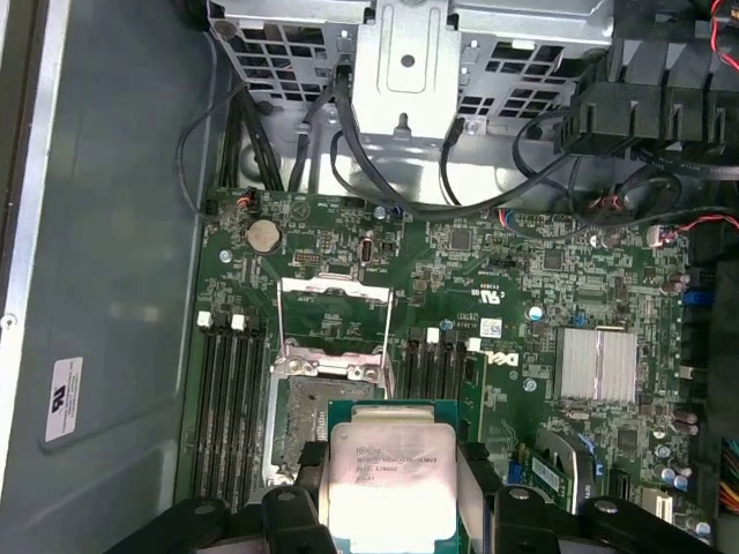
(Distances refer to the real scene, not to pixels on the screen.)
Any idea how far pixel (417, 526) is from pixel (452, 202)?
20.4 cm.

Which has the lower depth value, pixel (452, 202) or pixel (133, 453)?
Pixel (133, 453).

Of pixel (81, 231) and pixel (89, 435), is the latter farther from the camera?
Yes.

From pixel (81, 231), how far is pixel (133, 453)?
12.5 cm.

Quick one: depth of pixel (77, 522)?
19.2 cm.

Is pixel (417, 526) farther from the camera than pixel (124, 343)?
No.

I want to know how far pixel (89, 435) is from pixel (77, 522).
3.7 cm.

